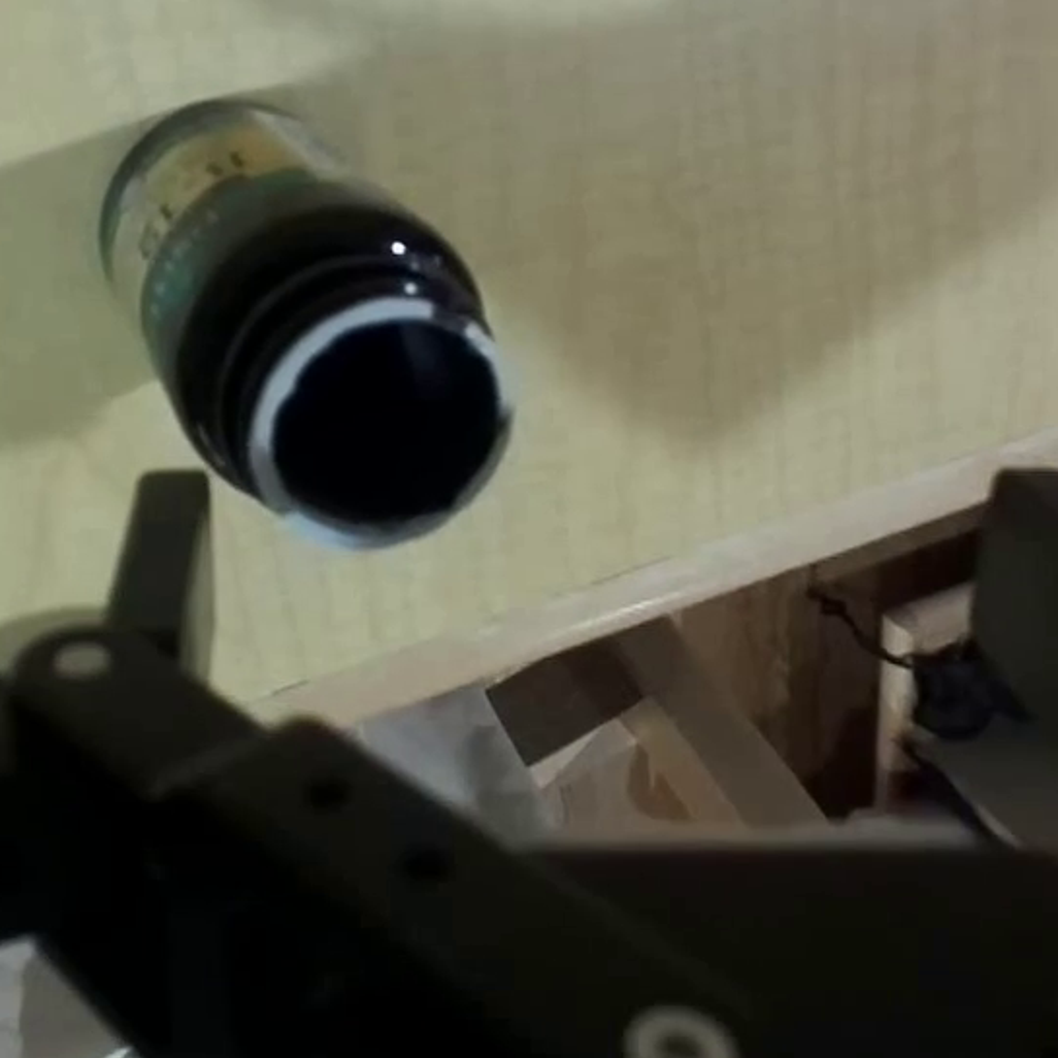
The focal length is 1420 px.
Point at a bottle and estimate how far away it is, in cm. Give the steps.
Location: (290, 284)
Opposite edges: (198, 451), (397, 204)
Apparent size = √((397 - 198)² + (451 - 204)²) = 317 px
Actual size ≈ 4.5 cm
Depth = focal length × actual size / apparent size = 1420 × 4.5 / 317 = 20.2 cm
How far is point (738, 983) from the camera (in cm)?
8.2
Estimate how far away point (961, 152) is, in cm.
30.5
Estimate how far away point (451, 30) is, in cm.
26.0
